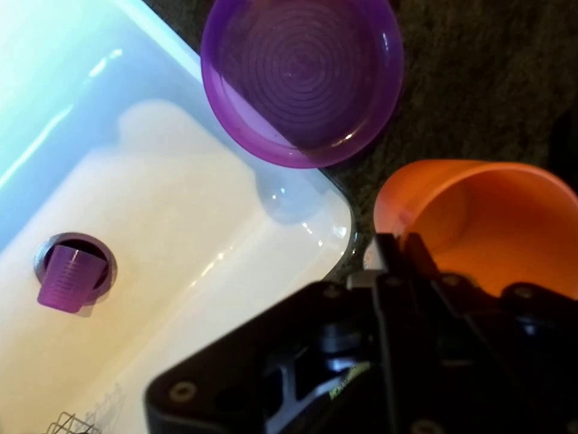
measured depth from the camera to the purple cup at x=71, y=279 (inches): 26
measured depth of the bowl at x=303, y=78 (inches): 17
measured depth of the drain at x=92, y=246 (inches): 27
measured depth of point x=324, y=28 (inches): 16
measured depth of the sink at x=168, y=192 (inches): 26
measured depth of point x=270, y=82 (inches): 17
